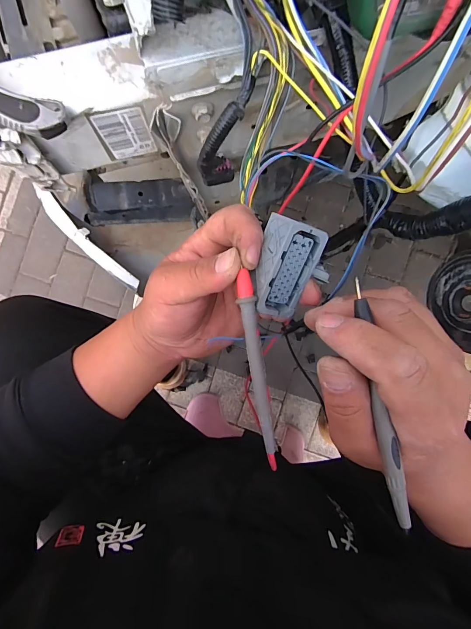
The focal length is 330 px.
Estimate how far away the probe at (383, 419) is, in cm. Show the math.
Endpoints: (355, 277), (408, 531)
Physical size ≈ 14.8 cm
Size in the image = sqrt((408 - 355)^2 + (531 - 277)^2) = 259 px
Depth = focal length * physical size / size in the image = 330 * 14.8 / 259 = 18.9 cm
